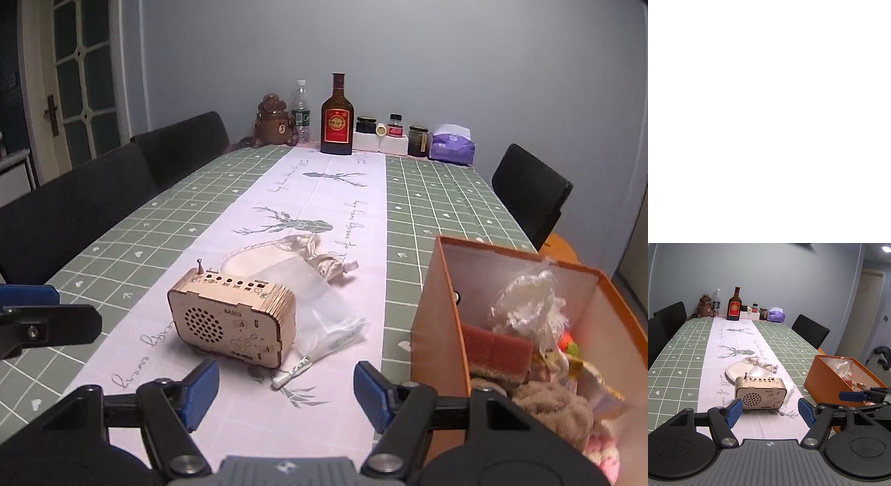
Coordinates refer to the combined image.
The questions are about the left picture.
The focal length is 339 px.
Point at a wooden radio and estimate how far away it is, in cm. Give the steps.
Pixel: (234, 323)
Edges: (167, 297), (295, 330)
Size in pixels = √((295 − 167)² + (330 − 297)²) = 132 px
Real size ≈ 12.4 cm
Depth = focal length × real size ÷ size in pixels = 339 × 12.4 ÷ 132 = 31.8 cm
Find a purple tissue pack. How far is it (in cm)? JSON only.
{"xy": [451, 145], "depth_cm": 91.2}
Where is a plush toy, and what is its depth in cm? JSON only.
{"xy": [553, 407], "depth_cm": 16.1}
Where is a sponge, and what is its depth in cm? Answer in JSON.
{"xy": [497, 350], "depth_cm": 20.3}
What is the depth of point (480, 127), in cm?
91.7
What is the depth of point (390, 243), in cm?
51.3
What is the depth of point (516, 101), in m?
0.814
